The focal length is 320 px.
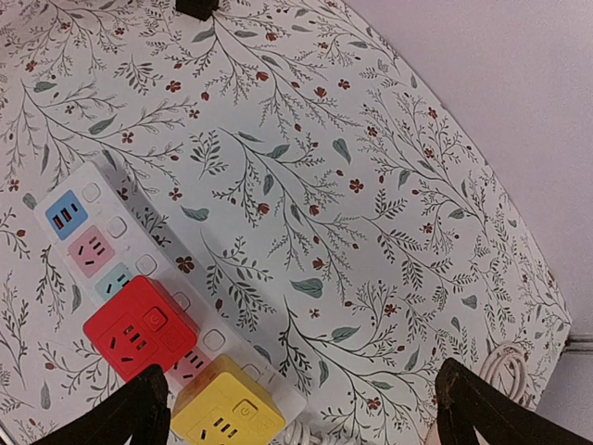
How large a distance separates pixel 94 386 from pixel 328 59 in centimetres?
46.5

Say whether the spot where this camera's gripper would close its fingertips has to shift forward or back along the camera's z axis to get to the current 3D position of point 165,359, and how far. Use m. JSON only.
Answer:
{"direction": "forward", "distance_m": 0.082}

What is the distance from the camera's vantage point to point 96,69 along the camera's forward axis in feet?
0.958

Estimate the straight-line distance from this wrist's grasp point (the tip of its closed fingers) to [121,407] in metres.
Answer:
0.056

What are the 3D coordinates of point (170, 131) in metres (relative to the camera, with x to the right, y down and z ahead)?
(-0.133, -0.093, 0.302)

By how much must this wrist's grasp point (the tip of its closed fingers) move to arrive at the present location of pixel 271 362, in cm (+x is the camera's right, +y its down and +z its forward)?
(-2.6, 8.2, 18.5)

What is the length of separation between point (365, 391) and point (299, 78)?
37.0 centimetres

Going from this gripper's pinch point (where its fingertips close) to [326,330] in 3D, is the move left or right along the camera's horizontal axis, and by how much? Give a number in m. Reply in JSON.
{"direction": "right", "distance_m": 0.027}

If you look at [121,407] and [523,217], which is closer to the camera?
[121,407]

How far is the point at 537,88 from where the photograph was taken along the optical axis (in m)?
0.301

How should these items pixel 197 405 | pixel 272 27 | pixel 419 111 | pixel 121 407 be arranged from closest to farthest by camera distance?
pixel 121 407
pixel 197 405
pixel 272 27
pixel 419 111

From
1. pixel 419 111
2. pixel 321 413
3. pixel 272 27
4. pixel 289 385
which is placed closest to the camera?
pixel 289 385

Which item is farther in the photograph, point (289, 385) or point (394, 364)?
point (394, 364)

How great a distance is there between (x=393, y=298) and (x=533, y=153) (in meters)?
0.298

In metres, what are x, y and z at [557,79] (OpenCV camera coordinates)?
(0.321, -0.175, 0.271)

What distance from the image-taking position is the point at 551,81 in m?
0.279

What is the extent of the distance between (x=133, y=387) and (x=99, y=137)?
292mm

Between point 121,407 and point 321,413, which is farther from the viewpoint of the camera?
point 321,413

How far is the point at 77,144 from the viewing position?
26.9cm

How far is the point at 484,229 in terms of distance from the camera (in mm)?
399

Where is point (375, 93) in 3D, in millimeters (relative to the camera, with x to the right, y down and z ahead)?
(105, -173, 396)

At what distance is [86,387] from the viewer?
22.0 centimetres

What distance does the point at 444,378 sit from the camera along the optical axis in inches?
3.41

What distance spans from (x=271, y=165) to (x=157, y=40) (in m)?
0.222

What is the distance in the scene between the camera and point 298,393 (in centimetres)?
24.9

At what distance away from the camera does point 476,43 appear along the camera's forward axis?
0.329 m

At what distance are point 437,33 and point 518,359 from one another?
0.494 meters
